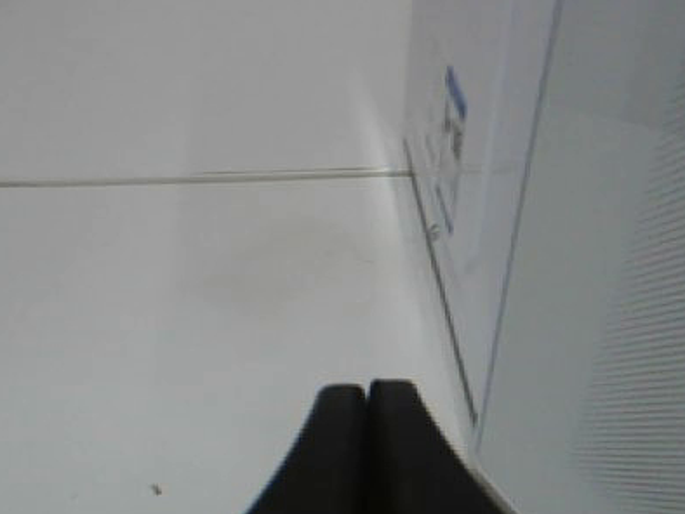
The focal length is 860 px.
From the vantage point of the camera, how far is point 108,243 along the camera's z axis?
478 millimetres

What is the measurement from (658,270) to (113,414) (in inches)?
9.62

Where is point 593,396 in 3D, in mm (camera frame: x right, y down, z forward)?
(77, 43, 260)

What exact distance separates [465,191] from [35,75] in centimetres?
41.2

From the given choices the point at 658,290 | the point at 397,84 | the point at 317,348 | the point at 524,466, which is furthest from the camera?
the point at 397,84

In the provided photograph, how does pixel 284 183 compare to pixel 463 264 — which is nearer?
pixel 463 264

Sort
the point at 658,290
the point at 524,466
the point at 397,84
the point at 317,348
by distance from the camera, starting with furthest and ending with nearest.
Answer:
the point at 397,84, the point at 317,348, the point at 524,466, the point at 658,290

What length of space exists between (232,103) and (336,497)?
54.6cm

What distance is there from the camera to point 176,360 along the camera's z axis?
401 millimetres

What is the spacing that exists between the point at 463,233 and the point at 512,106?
93mm

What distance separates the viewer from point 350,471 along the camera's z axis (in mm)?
94

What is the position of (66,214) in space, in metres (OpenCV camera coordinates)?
(-0.159, -0.024, 0.502)

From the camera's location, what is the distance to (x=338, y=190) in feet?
1.73

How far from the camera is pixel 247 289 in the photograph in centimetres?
44.5

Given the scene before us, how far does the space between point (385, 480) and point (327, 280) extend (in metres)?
0.36

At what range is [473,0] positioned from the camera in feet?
1.09

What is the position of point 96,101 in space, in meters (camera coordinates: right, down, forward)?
(-0.171, -0.108, 0.610)

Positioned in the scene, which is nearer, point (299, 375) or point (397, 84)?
point (299, 375)

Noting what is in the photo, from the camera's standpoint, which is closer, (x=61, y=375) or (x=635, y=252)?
(x=635, y=252)

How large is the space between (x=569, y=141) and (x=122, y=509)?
21.8 centimetres

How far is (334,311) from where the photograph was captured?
430 millimetres

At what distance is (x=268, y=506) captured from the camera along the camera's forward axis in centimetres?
8.8

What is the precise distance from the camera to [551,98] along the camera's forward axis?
242 millimetres
